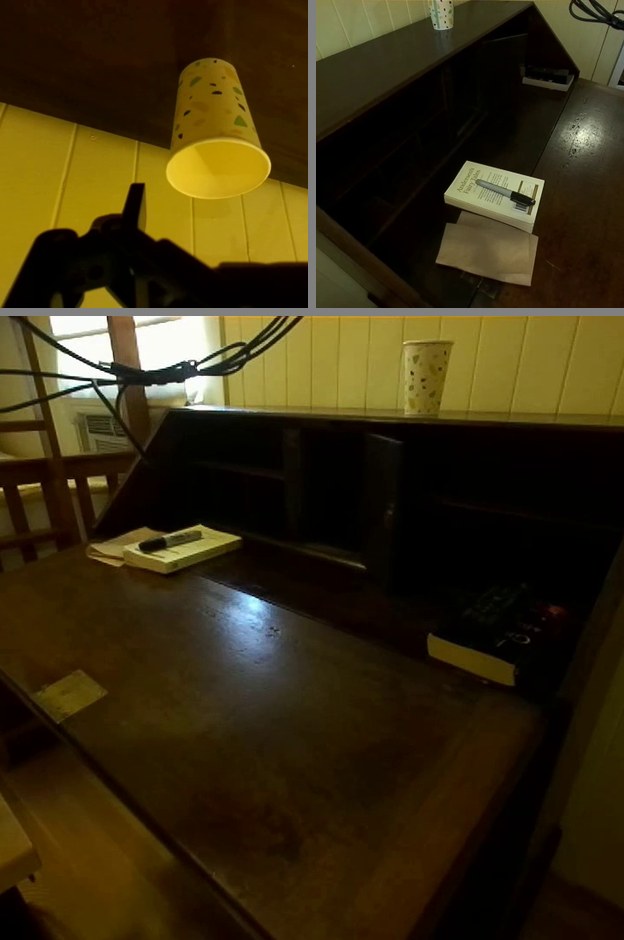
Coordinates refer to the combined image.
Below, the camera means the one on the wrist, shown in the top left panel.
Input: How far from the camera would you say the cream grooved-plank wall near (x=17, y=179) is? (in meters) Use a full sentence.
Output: From where the picture was taken, the cream grooved-plank wall near (x=17, y=179) is about 0.346 m away.
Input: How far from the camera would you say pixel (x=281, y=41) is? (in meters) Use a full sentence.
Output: From where the picture was taken, pixel (x=281, y=41) is about 0.273 m away.
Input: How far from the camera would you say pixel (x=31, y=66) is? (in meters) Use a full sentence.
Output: From where the picture was taken, pixel (x=31, y=66) is about 0.315 m away.
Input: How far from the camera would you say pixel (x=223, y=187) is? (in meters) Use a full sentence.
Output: From where the picture was taken, pixel (x=223, y=187) is about 0.293 m away.
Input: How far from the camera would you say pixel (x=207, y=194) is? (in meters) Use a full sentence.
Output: From where the picture was taken, pixel (x=207, y=194) is about 0.294 m away.
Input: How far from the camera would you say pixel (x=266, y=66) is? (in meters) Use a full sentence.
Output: From where the picture was taken, pixel (x=266, y=66) is about 0.297 m away.
